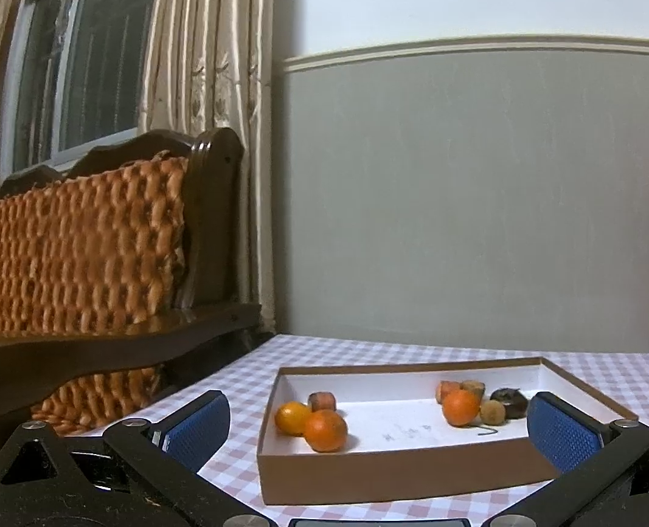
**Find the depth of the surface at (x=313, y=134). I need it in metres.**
0.875 meters

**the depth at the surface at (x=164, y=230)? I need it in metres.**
0.780 meters

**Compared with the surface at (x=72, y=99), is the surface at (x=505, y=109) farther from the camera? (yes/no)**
No

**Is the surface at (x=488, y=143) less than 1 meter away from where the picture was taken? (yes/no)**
Yes

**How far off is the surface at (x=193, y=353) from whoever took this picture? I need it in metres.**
0.705 meters

